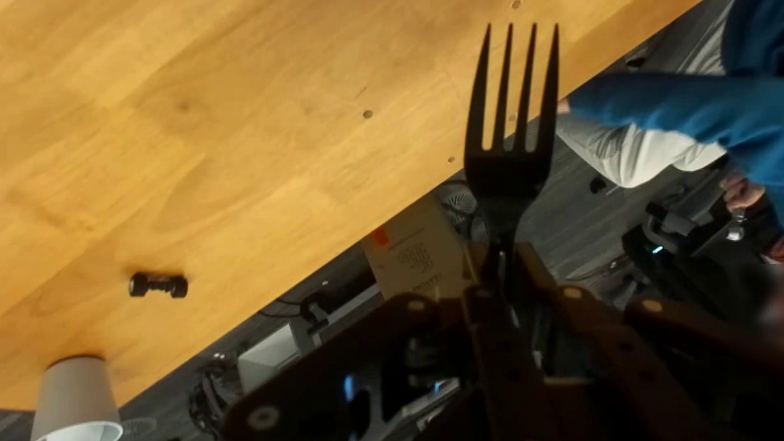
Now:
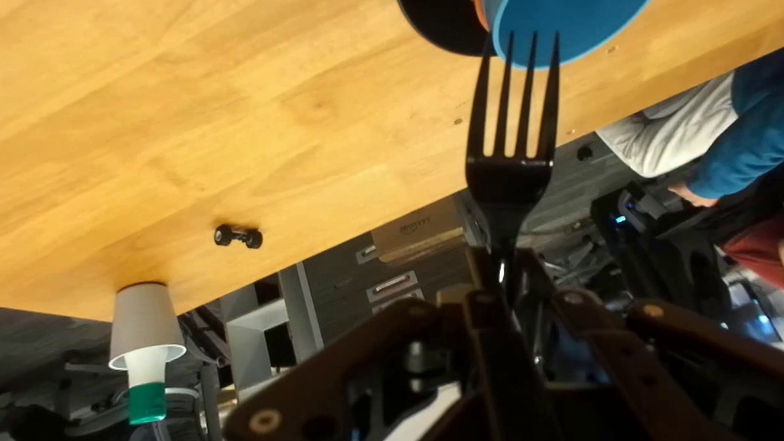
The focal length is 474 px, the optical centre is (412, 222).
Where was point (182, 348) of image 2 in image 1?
[119, 429]
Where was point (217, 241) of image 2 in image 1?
[131, 293]
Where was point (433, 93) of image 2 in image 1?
[319, 79]
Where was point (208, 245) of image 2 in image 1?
[130, 302]
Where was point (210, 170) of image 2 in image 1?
[87, 202]
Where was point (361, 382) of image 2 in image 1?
on the gripper
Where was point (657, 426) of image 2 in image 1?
on the gripper
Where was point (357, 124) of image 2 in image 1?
[244, 128]
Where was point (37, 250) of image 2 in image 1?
out of view
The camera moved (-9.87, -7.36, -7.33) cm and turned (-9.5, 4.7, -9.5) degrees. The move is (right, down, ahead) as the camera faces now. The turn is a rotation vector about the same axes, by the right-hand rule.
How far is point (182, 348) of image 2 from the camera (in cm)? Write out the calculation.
In image 1: (119, 429)
Lens distortion: small
With the camera's turn undone = (119, 429) rotated by (9.5, -4.7, 9.5) degrees = (54, 297)
Parallax in x = 54 - 182 = -128 px
Pixels from centre = 54 - 412 = -358 px
Depth = (focal length * move right - pixels from centre * move ahead) / parallax = (474 * (-9.87) - (-358) * (-7.33)) / (-128) = (-4678.38 - 2624.14) / (-128) = -7302.52 / (-128) = 57.1 cm
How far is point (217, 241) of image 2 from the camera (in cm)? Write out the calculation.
In image 1: (131, 293)
Lens distortion: small
With the camera's turn undone = (131, 293) rotated by (9.5, -4.7, 9.5) degrees = (75, 163)
Parallax in x = 75 - 217 = -142 px
Pixels from centre = 75 - 412 = -337 px
Depth = (focal length * move right - pixels from centre * move ahead) / parallax = (474 * (-9.87) - (-337) * (-7.33)) / (-142) = (-4678.38 - 2470.21) / (-142) = -7148.59 / (-142) = 50.3 cm
